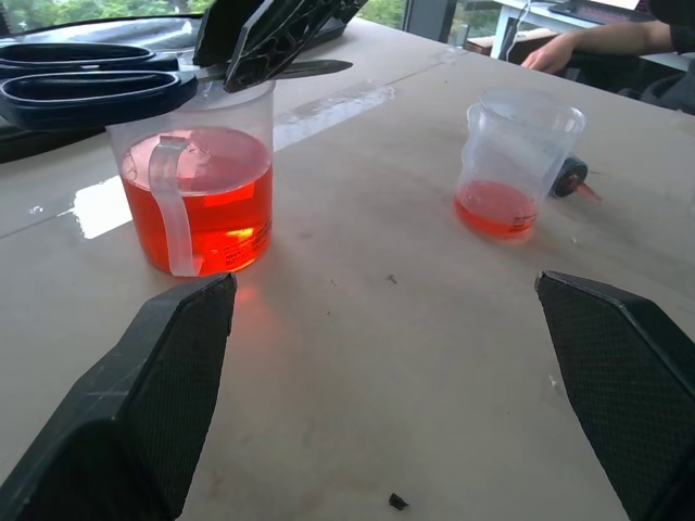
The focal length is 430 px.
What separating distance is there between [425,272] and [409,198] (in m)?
0.084

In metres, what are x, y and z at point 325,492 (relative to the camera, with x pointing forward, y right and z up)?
(0.158, -0.008, -0.083)

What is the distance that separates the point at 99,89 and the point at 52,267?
5.33 inches

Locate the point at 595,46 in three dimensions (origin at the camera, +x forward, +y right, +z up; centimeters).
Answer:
(96.9, 56.4, 50.2)

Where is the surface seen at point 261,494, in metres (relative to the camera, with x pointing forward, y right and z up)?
(0.154, -0.031, -0.082)

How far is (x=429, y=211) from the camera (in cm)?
31.4

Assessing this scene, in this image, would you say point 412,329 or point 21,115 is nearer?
point 21,115

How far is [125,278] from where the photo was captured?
235 millimetres

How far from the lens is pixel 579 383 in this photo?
85 mm

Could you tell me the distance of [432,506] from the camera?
157 mm

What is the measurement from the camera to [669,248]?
30.9cm

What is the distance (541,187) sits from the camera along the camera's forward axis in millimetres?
284

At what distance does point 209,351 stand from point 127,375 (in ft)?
0.073

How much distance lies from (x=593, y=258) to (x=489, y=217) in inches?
2.96

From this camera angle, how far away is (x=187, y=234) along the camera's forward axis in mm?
203

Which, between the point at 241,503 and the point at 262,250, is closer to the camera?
the point at 241,503

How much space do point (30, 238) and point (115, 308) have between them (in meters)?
0.088

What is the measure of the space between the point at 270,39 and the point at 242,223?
9.1 centimetres

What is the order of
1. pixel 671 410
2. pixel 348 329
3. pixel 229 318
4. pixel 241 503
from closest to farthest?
pixel 671 410 → pixel 229 318 → pixel 241 503 → pixel 348 329

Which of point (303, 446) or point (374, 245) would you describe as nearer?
point (303, 446)

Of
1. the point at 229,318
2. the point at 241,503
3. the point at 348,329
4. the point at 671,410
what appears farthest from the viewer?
the point at 348,329

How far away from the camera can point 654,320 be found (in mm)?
69

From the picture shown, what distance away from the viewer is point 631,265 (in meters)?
0.288
